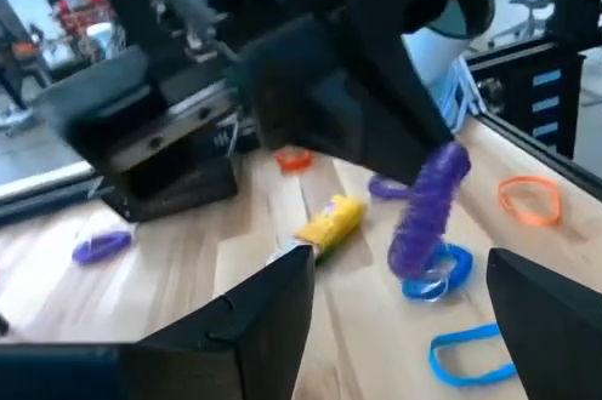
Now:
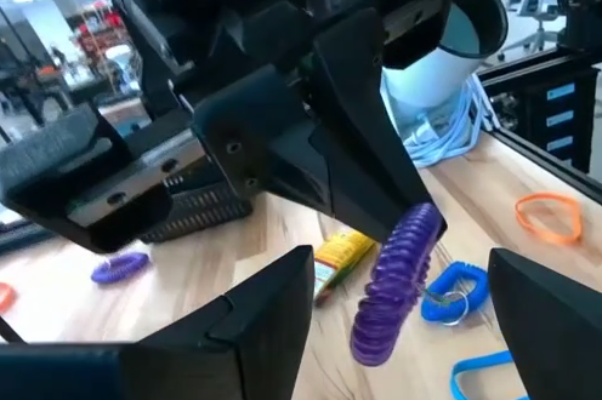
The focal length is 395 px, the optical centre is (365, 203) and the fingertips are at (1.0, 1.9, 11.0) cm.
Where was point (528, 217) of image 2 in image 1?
[510, 199]
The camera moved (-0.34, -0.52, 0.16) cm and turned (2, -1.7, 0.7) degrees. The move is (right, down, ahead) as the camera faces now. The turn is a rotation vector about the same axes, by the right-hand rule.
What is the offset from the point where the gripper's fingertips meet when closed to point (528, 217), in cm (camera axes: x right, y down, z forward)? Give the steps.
In image 1: (510, 199)
Lens distortion: small
Without the rotation = (510, 199) rotated by (-2, 1.7, -0.7) degrees = (524, 211)
Disparity in y = 211 - 217 = -6 px, too small to triangulate
Depth by eye ≈ 33.0 cm
Right of the camera = (x - centre x) × depth / focal length = (528 - 365) × 33.0 / 395 = 13.6 cm
Down from the camera = (y - centre y) × depth / focal length = (217 - 203) × 33.0 / 395 = 1.2 cm
From the fingertips = (right, down, depth) - fingertips = (13.6, 1.2, 33.0) - (1.0, 1.9, 11.0) = (12.6, -0.7, 22.0) cm
Between the fingers? no
